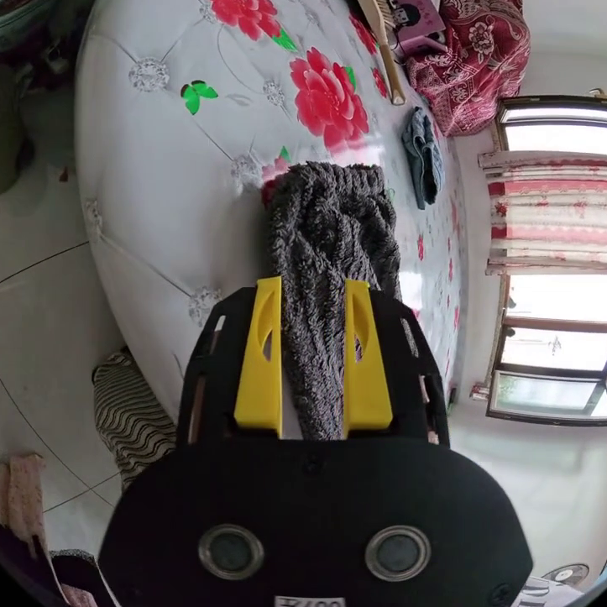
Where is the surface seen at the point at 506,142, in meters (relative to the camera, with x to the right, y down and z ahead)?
(1.280, -0.990, 0.903)

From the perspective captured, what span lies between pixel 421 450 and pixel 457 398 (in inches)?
97.39

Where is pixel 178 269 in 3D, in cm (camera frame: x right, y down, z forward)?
(-7.9, -2.0, 13.6)

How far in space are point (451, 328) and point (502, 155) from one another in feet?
3.56

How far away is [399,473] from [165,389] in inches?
5.64

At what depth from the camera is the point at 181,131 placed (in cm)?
11.6

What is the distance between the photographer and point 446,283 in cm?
91.9

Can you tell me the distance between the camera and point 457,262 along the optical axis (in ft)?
4.01

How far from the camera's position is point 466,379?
1.74 metres

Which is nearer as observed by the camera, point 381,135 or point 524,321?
point 381,135

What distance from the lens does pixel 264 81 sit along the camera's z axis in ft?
0.51

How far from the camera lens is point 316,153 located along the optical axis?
22.1 centimetres

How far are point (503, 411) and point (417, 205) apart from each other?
75.79 inches

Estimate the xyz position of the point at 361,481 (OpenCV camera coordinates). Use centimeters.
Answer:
(1.3, 4.2, 4.5)

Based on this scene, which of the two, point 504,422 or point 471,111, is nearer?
point 471,111

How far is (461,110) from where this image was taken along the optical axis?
2.281ft

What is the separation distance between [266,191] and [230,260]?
66mm

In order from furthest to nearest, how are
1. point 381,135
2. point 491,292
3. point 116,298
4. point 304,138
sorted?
point 491,292, point 381,135, point 304,138, point 116,298

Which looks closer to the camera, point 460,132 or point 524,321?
point 460,132

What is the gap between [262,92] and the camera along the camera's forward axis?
15.6 cm

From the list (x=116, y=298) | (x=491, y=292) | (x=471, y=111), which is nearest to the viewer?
(x=116, y=298)

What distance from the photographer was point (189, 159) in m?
0.12

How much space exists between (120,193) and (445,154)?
1.32 meters
